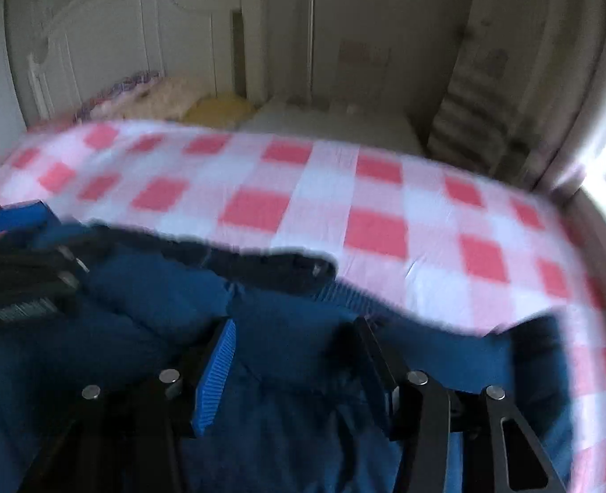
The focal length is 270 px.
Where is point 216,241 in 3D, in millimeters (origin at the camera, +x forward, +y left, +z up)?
(225, 73, 5)

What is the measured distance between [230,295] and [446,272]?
0.181 metres

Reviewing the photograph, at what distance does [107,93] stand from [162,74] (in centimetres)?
30.6

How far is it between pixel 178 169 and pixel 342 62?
0.832 metres

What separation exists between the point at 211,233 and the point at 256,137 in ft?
0.631

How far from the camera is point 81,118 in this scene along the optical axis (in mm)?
636

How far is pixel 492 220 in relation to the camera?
0.887ft

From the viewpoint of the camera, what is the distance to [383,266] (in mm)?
216

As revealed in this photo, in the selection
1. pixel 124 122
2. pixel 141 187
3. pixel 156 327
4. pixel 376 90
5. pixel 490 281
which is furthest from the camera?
pixel 376 90

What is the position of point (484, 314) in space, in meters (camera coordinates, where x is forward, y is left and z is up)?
(0.186, -0.151, -0.054)

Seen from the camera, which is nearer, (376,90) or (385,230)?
(385,230)

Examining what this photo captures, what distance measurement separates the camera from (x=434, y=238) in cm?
24.2

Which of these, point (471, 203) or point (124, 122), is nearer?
point (471, 203)

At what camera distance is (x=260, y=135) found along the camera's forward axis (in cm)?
36.5

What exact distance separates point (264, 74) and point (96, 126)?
708 mm

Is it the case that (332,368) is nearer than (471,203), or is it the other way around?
(332,368)

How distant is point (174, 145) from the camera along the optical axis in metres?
0.346

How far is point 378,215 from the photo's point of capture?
257mm

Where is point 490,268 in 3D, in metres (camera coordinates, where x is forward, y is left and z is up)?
(0.219, -0.180, -0.020)

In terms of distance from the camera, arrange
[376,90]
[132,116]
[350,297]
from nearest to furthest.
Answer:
[350,297] → [132,116] → [376,90]

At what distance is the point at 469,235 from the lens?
24.9cm

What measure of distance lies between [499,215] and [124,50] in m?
1.435

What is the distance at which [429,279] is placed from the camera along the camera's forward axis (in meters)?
0.208
